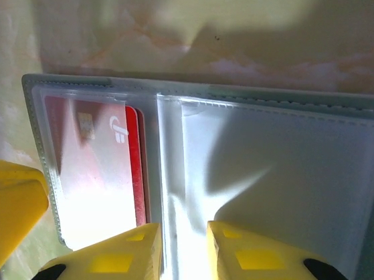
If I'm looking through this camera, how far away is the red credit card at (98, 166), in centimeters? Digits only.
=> 11.6
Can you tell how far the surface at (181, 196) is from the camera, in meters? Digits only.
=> 0.100
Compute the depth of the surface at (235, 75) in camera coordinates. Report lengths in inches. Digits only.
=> 3.1
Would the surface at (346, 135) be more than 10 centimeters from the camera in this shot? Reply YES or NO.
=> NO
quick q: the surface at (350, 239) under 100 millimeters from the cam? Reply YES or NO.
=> YES
